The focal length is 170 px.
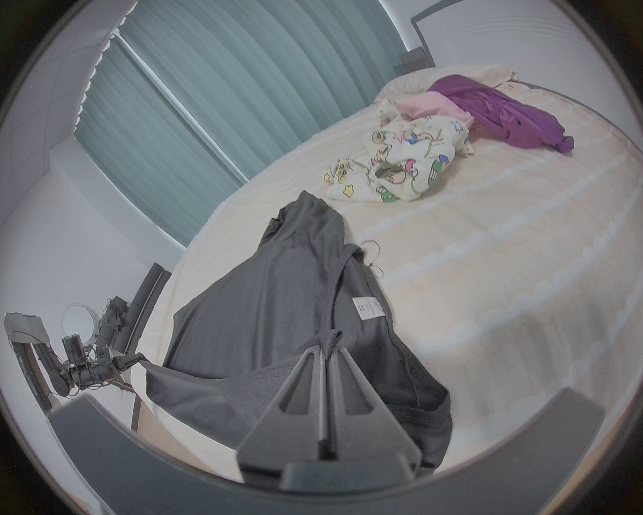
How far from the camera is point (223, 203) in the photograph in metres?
1.335

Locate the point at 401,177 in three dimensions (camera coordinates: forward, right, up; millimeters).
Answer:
(220, 114, 114)

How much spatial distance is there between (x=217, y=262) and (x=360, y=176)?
475mm

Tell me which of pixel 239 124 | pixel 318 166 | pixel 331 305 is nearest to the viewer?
pixel 331 305

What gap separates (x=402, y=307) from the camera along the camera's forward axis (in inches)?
6.04

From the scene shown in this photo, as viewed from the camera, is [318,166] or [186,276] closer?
[318,166]

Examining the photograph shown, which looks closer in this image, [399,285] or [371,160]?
[399,285]

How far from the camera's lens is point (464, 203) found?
0.172m

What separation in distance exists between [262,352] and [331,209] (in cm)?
23.8

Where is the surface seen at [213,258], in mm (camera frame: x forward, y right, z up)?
(552, -379, -2)

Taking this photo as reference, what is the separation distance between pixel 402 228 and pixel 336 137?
2.185ft

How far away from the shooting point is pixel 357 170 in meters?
0.293

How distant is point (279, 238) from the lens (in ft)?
1.103

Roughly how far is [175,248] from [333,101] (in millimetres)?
2615

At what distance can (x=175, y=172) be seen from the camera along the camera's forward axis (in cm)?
135.4

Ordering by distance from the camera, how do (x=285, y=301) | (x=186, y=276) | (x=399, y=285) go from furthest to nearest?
(x=186, y=276), (x=285, y=301), (x=399, y=285)

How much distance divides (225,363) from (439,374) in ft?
0.897

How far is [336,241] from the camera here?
219 mm

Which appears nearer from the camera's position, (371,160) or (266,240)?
(371,160)

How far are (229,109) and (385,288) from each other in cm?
173.3

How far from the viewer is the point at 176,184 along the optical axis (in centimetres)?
145.1

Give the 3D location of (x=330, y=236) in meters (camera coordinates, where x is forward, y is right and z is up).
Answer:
(0.233, 0.012, 0.029)

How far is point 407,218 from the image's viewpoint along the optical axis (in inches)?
8.23
